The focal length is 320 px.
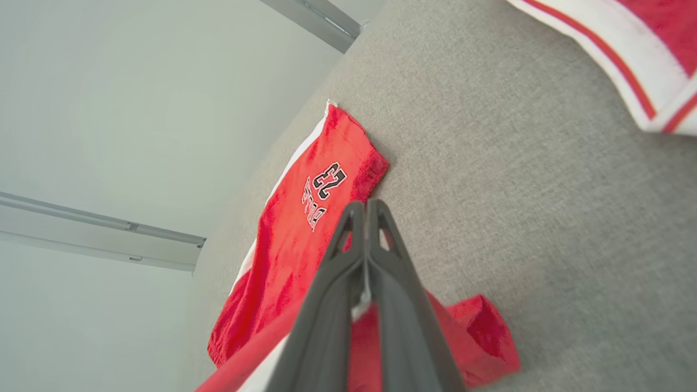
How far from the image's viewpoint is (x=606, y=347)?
12.7cm

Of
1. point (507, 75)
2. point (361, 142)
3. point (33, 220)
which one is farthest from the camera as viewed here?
point (33, 220)

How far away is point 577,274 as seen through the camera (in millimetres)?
139

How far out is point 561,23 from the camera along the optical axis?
0.513 feet

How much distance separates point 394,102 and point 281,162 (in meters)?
0.221

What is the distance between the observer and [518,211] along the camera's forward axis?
0.164 m

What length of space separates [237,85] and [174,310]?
837 millimetres

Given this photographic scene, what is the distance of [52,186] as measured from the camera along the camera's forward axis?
3.159ft

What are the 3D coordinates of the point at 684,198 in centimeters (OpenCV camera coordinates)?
(12.8, 0.1, 11.6)

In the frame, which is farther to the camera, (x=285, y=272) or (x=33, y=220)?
(x=33, y=220)

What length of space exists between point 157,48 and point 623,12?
2.559ft

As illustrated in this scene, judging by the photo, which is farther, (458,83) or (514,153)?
(458,83)

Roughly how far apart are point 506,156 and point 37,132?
108.1 cm

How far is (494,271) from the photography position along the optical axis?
16.7cm

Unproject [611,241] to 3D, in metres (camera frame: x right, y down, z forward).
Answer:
(0.110, 0.019, 0.132)

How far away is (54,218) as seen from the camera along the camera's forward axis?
1.034 metres

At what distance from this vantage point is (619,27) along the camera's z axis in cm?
13.4

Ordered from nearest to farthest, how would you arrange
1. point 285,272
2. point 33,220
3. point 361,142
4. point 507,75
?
point 507,75, point 361,142, point 285,272, point 33,220

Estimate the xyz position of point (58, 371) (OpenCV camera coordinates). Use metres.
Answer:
(-0.814, 0.492, 0.900)

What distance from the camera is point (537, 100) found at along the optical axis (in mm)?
170

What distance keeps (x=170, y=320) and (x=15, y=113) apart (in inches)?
29.66

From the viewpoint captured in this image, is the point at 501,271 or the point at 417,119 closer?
the point at 501,271

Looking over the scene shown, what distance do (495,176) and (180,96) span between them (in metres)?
0.791
